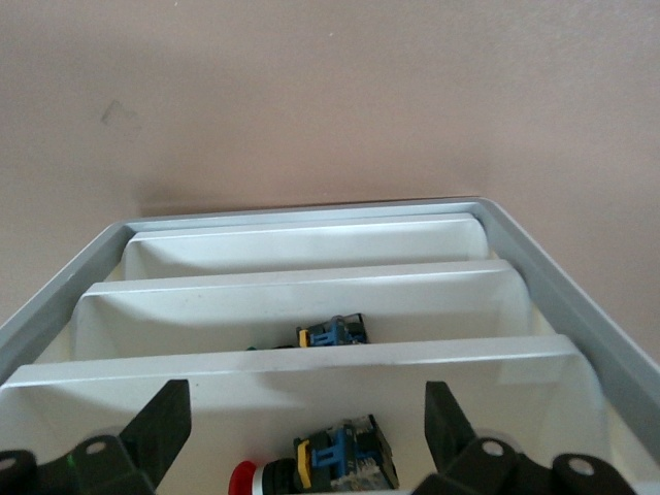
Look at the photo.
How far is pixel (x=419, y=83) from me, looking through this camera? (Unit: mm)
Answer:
259 millimeters
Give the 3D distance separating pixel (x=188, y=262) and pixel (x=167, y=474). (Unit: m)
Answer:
0.141 meters
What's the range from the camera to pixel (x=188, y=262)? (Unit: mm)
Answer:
296 millimeters
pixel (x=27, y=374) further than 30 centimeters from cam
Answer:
No
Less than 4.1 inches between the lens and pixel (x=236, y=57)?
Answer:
No
